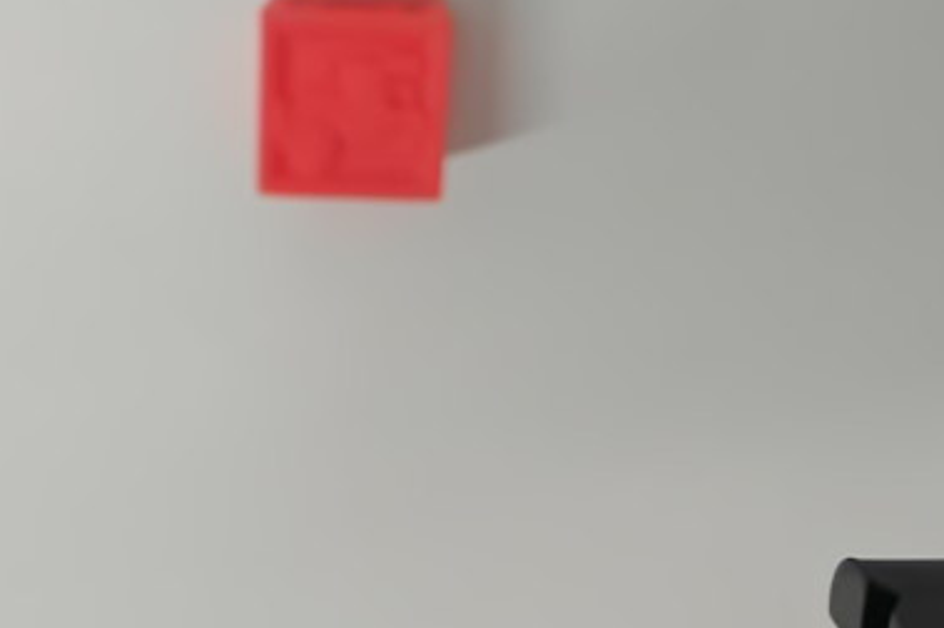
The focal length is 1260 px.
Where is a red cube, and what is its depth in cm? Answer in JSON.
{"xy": [352, 61], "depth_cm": 35.5}
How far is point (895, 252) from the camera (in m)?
0.420
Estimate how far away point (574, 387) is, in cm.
43.4
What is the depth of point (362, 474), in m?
0.443
